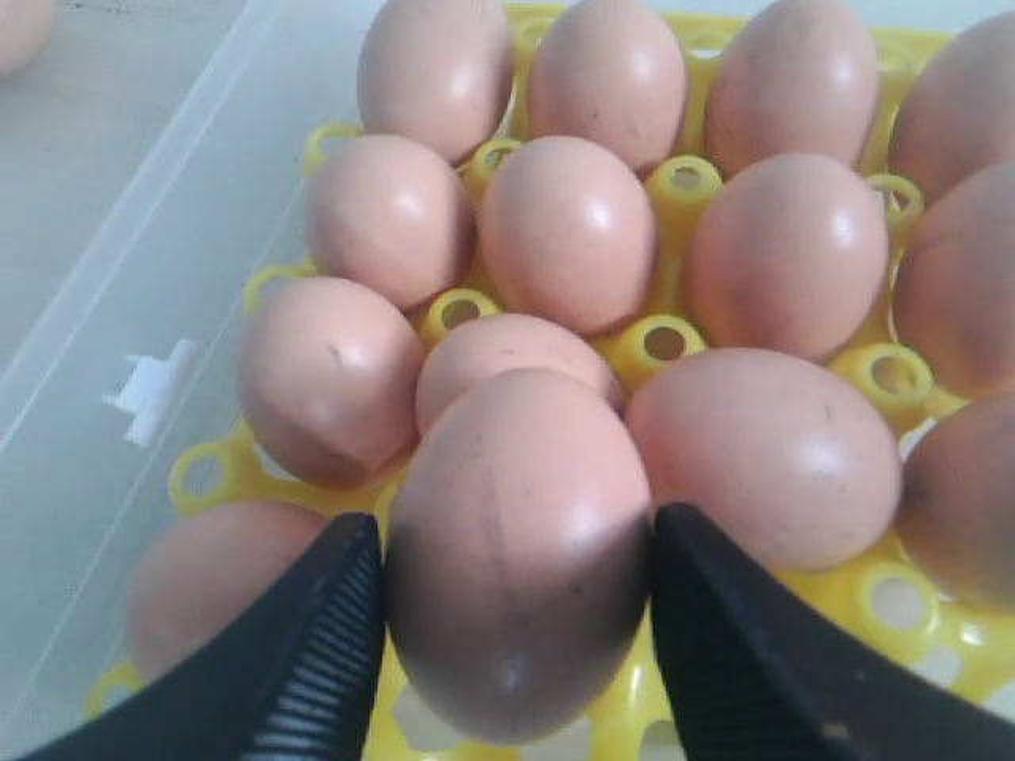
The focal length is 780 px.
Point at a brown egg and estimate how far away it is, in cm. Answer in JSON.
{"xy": [522, 547], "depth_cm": 10.3}
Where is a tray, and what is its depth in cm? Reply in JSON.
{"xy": [660, 338], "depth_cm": 17.9}
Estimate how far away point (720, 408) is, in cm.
14.5
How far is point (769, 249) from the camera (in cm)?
16.2
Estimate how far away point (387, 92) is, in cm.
20.2
